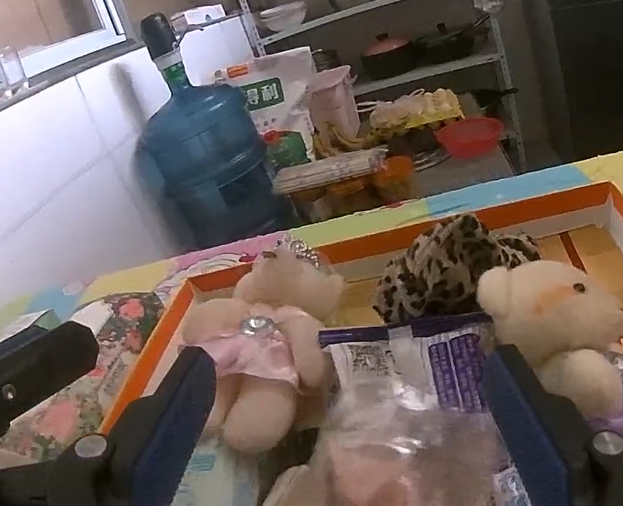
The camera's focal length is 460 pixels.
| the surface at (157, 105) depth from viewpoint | 110 centimetres |
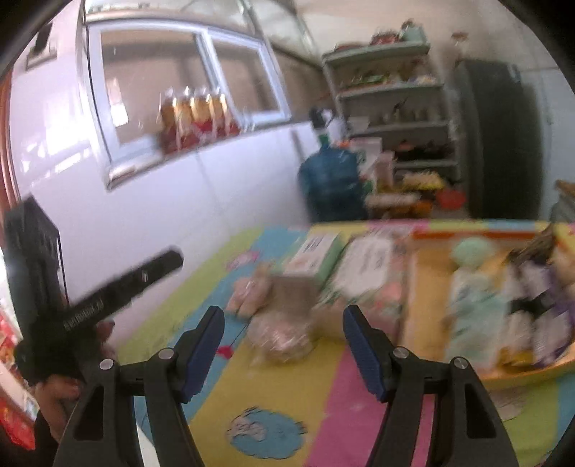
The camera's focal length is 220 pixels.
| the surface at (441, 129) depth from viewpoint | 143 centimetres |
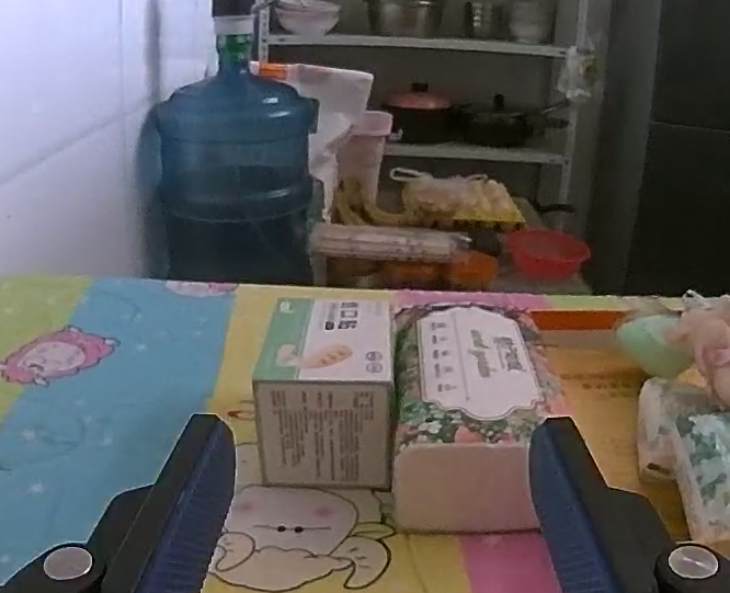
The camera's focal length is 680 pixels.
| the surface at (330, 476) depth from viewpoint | 33 centimetres |
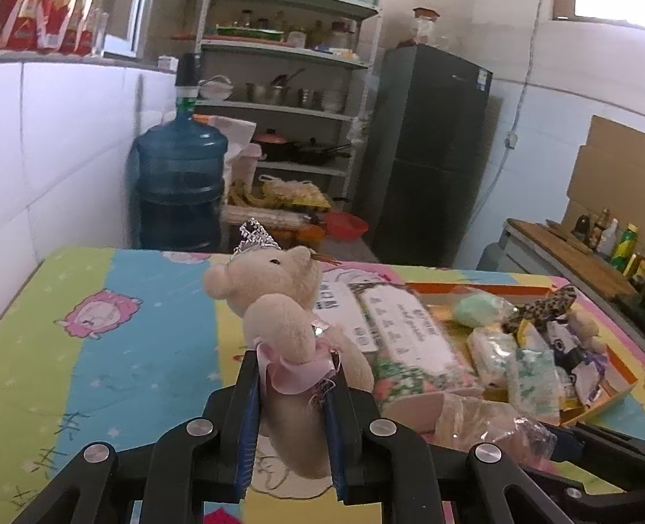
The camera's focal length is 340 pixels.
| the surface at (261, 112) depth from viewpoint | 200 centimetres |
